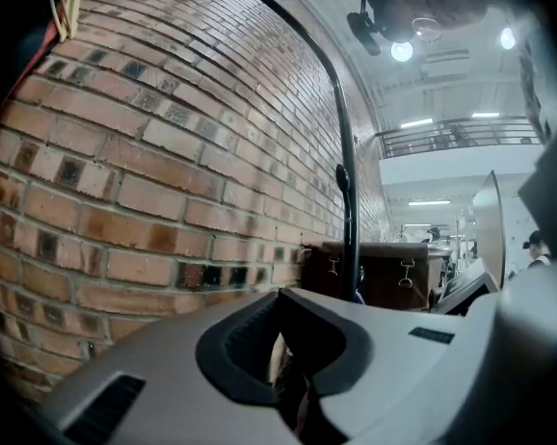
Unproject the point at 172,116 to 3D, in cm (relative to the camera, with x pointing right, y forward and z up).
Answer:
(-21.3, 21.5, 21.4)

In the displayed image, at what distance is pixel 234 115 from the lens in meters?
0.32

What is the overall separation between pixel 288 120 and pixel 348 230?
47.6cm

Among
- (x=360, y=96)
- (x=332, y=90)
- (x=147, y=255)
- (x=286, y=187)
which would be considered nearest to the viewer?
(x=147, y=255)

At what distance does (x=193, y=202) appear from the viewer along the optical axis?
0.26 metres

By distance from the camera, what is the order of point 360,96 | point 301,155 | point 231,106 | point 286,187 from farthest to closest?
point 360,96 → point 301,155 → point 286,187 → point 231,106

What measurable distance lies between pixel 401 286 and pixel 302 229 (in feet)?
1.14

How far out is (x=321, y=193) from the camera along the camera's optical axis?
629 millimetres

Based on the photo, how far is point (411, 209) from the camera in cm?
403.6

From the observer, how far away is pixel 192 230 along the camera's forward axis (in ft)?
0.85

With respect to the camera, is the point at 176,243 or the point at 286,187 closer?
the point at 176,243

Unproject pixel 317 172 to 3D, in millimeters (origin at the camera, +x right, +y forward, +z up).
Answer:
(172, 611, 219)

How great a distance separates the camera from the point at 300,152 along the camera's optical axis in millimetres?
519

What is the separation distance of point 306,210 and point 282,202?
0.14 meters

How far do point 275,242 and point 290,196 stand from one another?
16.2cm

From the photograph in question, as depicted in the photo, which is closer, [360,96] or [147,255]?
[147,255]

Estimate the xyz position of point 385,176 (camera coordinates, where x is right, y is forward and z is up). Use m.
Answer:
(2.521, 2.876, 1.066)

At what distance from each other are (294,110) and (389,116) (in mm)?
5971

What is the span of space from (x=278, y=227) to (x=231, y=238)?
0.509ft

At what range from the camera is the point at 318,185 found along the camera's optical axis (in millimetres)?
614

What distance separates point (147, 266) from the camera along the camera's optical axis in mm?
198

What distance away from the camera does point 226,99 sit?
298 millimetres
